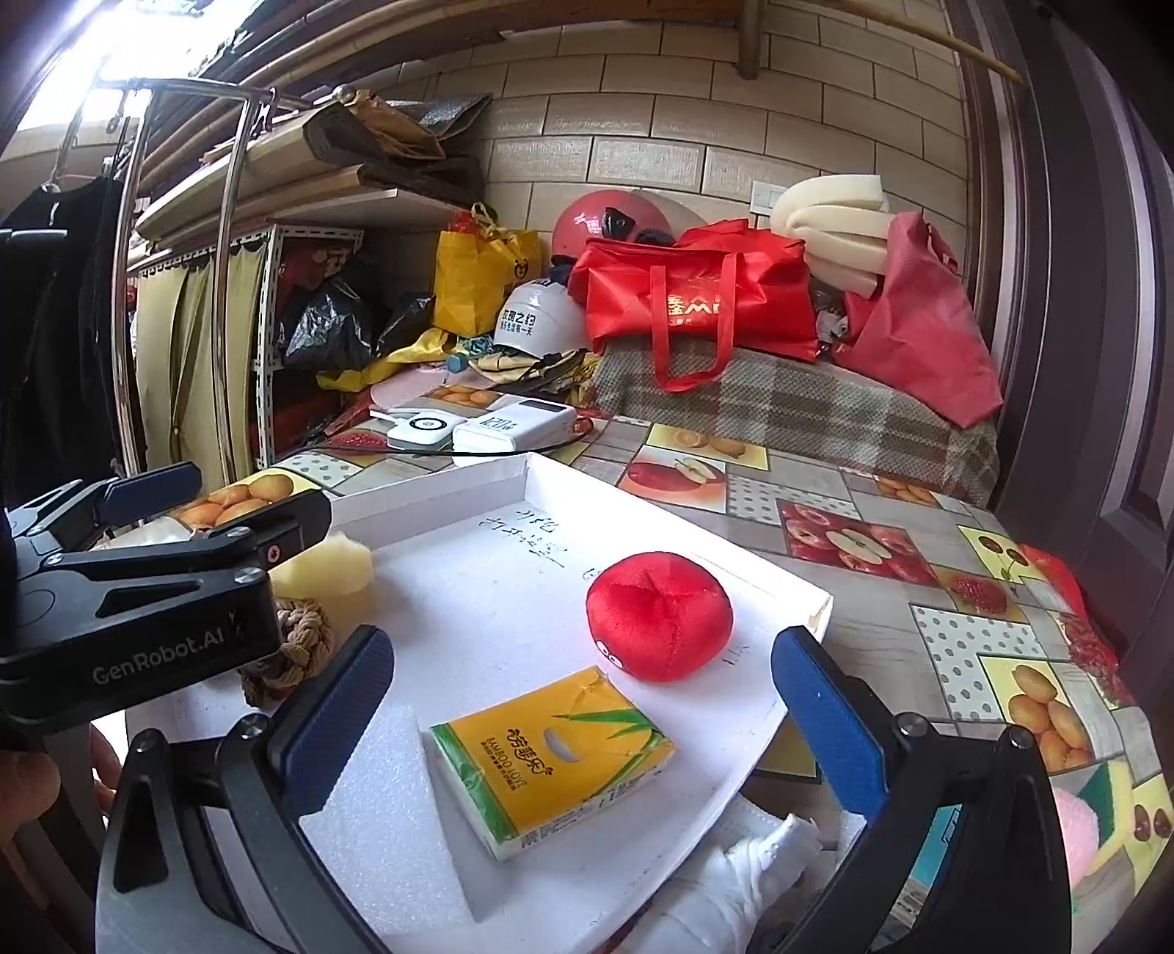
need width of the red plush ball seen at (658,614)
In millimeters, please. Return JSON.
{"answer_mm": 63}

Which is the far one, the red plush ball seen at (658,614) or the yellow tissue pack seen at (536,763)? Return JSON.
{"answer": "red plush ball"}

